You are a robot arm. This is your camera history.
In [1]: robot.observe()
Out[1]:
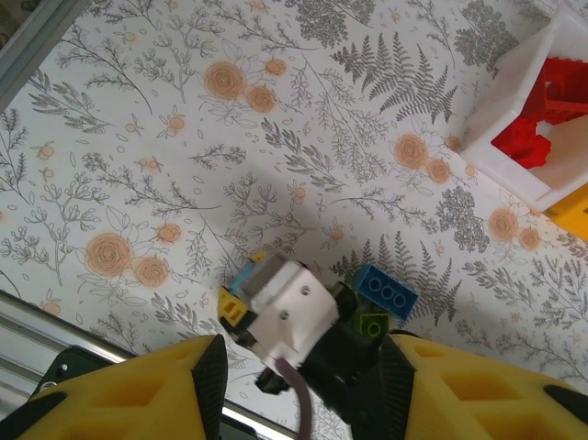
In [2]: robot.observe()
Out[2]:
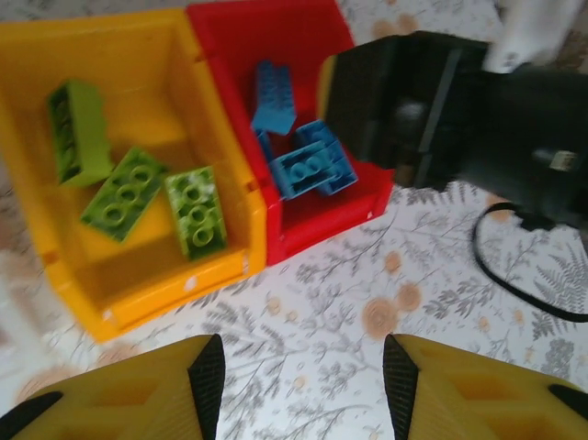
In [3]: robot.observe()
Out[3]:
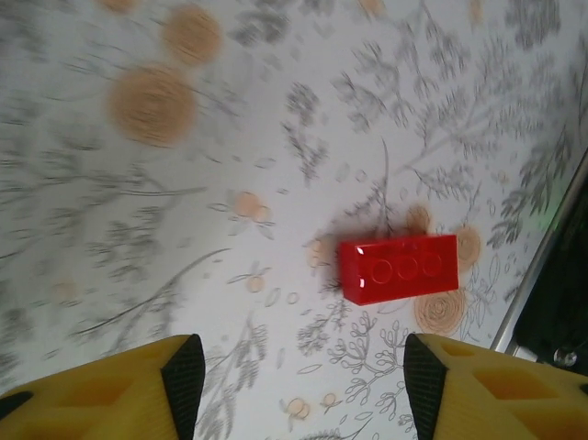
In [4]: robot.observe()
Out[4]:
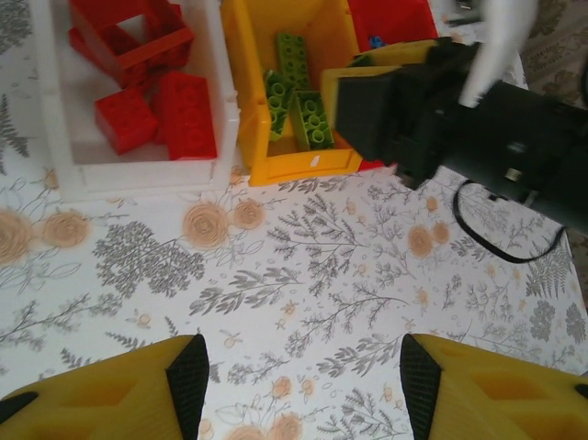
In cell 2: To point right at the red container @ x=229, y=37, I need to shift 2 inches left and 3 inches up.
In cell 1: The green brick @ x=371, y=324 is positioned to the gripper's right.
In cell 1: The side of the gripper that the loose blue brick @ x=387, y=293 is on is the right.
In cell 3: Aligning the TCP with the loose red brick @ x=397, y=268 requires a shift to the right.
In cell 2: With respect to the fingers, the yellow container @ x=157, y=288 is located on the left.
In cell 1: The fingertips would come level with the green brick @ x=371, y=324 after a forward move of 8 inches.
